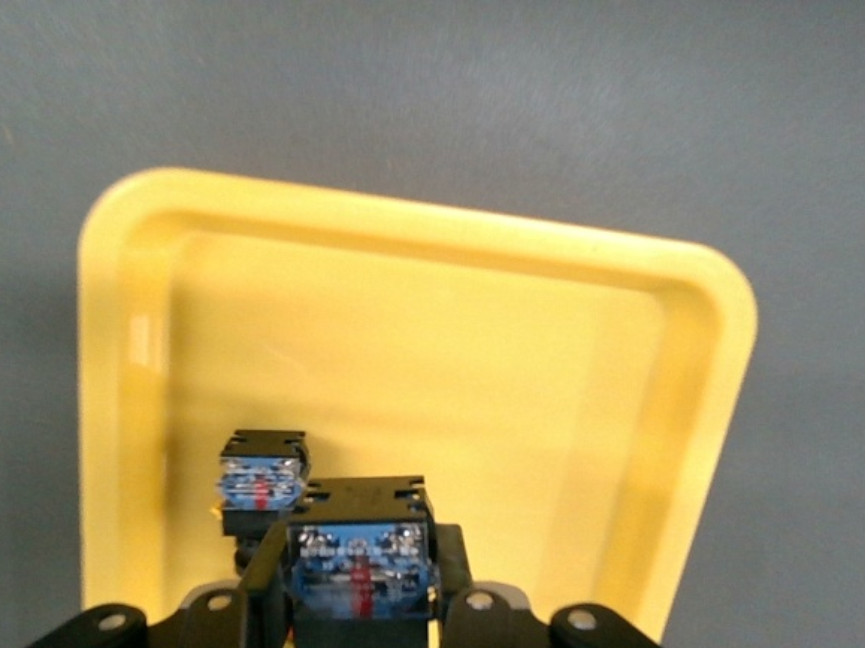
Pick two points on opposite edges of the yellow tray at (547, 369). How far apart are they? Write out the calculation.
True span ≈ 26.5 cm
Edges: (81, 391), (729, 416)
Apparent span = √((729 − 81)² + (416 − 391)²) = 648 px
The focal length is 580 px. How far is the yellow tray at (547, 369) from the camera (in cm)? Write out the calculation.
Depth = focal length × true span ÷ apparent span = 580 × 26.5 ÷ 648 = 23.7 cm
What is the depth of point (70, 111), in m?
0.230
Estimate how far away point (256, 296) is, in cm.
24.8
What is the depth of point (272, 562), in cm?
13.7
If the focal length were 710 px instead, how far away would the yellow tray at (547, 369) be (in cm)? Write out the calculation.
Depth = focal length × true span ÷ apparent span = 710 × 26.5 ÷ 648 = 29.0 cm
